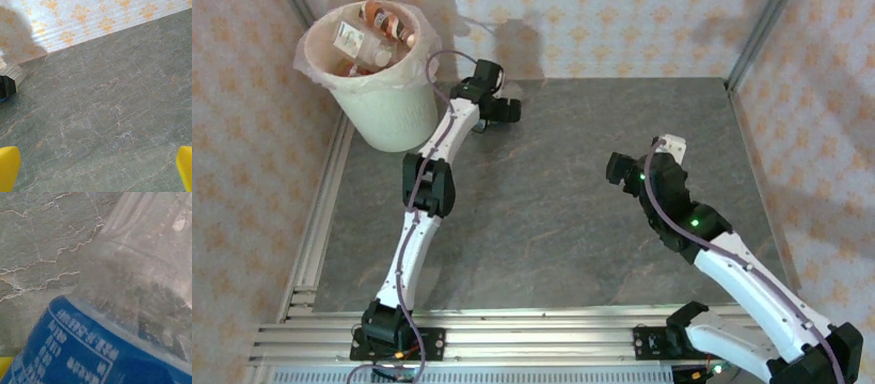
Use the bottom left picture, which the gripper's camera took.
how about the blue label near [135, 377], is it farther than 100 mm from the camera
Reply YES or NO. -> NO
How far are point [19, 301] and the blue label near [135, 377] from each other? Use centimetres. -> 6.7 cm
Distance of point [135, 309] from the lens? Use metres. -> 0.100 m
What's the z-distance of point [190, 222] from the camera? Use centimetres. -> 10.7 cm
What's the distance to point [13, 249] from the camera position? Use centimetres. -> 11.2 cm
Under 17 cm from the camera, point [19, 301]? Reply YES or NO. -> YES
